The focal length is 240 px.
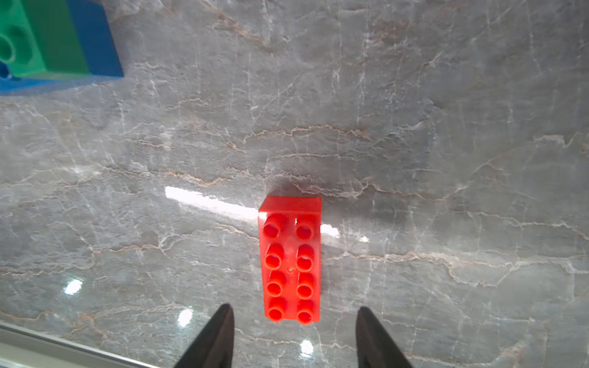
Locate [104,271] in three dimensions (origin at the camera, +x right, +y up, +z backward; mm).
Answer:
(-135, -58, -169)

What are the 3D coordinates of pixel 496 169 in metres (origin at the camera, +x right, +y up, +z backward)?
(0.099, 0.007, -0.119)

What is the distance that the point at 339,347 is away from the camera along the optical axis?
16.4 cm

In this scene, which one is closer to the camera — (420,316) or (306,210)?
(306,210)

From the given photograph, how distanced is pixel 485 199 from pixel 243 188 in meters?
0.127

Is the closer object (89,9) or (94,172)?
(89,9)

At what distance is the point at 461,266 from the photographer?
13.6cm

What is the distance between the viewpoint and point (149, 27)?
0.388ft

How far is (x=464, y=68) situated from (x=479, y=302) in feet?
0.400

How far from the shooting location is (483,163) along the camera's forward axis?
11.9 centimetres

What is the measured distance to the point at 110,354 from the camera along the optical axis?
0.646 feet

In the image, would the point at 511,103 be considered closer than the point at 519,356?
Yes

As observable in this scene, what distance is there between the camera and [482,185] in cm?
12.2

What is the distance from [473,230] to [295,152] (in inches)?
4.04

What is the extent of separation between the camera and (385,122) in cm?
11.8

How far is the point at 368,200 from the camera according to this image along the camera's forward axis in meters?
0.131

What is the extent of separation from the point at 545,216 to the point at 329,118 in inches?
4.71

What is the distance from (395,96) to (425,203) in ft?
0.180

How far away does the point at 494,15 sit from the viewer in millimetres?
101

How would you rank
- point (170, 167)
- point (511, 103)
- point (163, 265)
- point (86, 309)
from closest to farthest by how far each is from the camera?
point (511, 103) → point (170, 167) → point (163, 265) → point (86, 309)

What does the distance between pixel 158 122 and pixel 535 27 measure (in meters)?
0.181

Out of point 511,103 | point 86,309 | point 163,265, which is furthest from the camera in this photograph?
point 86,309

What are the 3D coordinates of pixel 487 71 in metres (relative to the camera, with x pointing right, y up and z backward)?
(0.086, 0.047, -0.107)
